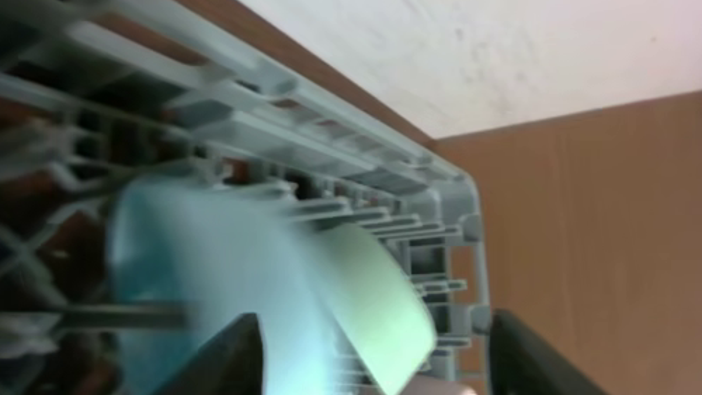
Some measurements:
[request] What's the distance to the spot at pixel column 376, row 52 from the camera position (centimetres)? Round it. Format: JSON
[reply] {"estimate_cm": 43}
[request] Is the spot at pixel column 242, row 120 at a shallower depth than the spot at pixel column 13, row 255? Format: JSON
[reply] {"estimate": false}
[request] Farther one, the spot at pixel column 461, row 221 or the spot at pixel column 157, row 139? Format: JSON
[reply] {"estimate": "spot at pixel column 461, row 221"}
[request] Tell me the distance from the camera to the spot at pixel column 625, row 236. Give it in centimetres. Round it. Format: JSON
[reply] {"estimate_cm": 53}
[request] How far into the scene is the spot at pixel column 471, row 307, counting from the camera (centimetres)? Round it. Format: JSON
[reply] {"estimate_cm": 48}
[request] So how far is the spot at pixel column 13, row 255 from the spot at pixel column 242, row 120 (centimetres)? Round it. Format: JSON
[reply] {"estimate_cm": 12}
